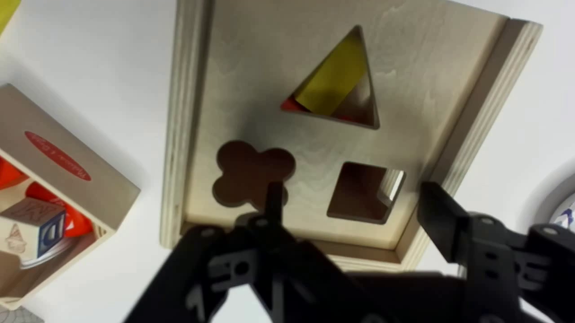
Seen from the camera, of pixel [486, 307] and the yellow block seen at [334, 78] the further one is the yellow block seen at [334, 78].
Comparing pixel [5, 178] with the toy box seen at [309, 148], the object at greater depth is pixel [5, 178].
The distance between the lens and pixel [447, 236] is fourteen centimetres.
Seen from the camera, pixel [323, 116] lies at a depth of fifteen centimetres.
